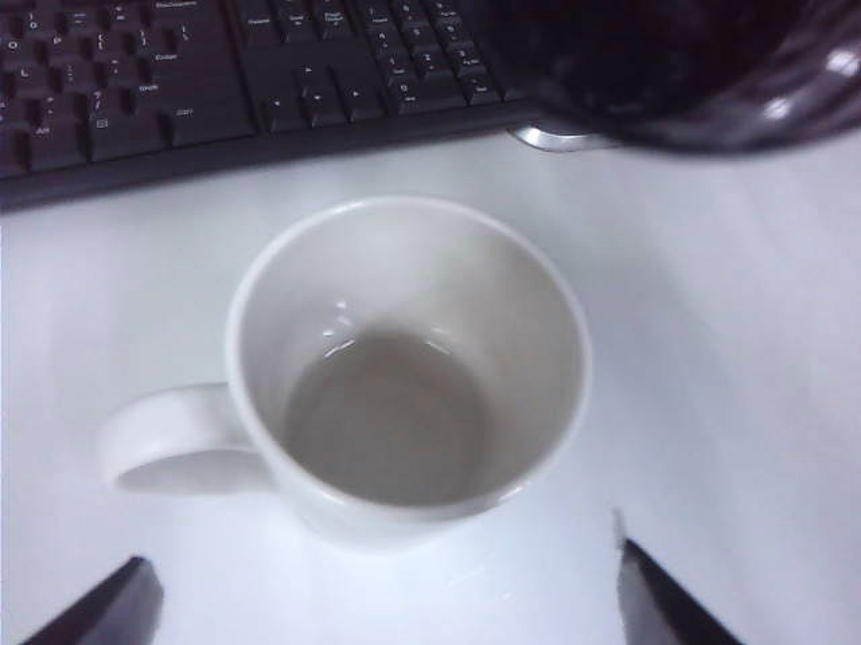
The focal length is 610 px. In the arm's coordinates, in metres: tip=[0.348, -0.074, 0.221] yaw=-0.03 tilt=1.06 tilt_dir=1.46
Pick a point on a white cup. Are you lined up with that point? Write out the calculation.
White cup: pixel (455, 325)
Spot straight below the gripper: (353, 641)
Offset right in the image ≈ 0.021 m
Offset up in the image ≈ 0.085 m
Image right, in the arm's axes = (cos(yaw), sin(yaw)) = (cos(-0.03), sin(-0.03)) = (1.000, -0.030)
Image up, in the arm's axes = (-sin(yaw), cos(yaw)) = (0.030, 1.000)
Move = offset right × image right + offset up × image up = 0.021 × (1.000, -0.030) + 0.085 × (0.030, 1.000) = (0.024, 0.084) m
New position = tip + move = (0.348, -0.074) + (0.024, 0.084) = (0.372, 0.010) m
Distance to move = √(0.024² + 0.084²) = 0.087 m
Lined up (within 0.02 m)? 0.087 ≥ 0.02, so no
